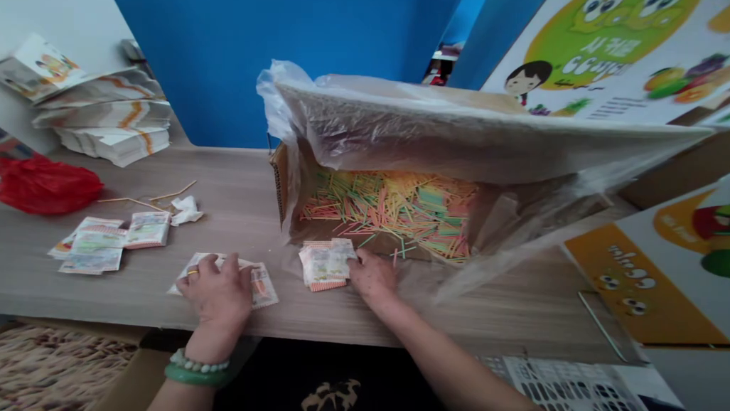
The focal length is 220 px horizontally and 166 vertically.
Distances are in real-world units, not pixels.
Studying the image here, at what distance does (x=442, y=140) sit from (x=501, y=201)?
0.618 feet

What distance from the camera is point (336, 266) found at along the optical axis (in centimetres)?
39.9

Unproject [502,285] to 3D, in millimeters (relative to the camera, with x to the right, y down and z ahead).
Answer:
(268, 212, 469)

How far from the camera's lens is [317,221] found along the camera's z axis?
1.533ft

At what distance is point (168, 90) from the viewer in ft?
1.66

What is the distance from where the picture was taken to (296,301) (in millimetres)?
337

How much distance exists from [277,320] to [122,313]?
0.828 feet

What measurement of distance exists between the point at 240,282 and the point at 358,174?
0.38 meters

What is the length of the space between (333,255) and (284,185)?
0.21m

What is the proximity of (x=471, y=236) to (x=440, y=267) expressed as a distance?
0.12 m

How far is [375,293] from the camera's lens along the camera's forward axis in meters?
0.31

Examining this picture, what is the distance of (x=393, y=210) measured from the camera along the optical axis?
0.51 m

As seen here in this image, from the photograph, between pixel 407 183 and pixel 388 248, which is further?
pixel 407 183

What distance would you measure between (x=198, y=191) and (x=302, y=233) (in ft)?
1.00

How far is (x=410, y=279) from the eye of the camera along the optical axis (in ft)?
1.39

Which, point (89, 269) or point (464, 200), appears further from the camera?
point (464, 200)

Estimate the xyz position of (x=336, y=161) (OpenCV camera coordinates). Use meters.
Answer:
(-0.030, -0.059, 0.235)

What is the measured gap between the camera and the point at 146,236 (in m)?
0.35

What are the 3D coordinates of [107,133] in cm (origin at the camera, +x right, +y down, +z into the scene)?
(-62.0, -23.4, 47.5)

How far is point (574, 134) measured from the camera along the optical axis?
23.8 cm

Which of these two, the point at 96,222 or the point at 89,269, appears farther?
the point at 96,222
